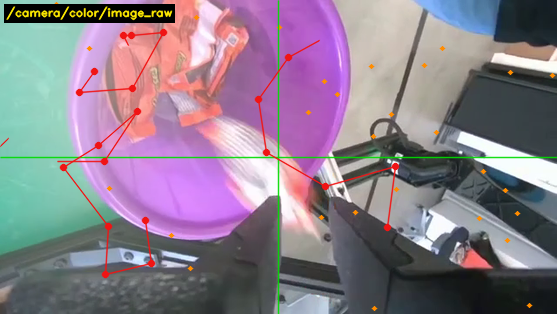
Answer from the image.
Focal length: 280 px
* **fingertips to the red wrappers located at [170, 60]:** 0.152m.
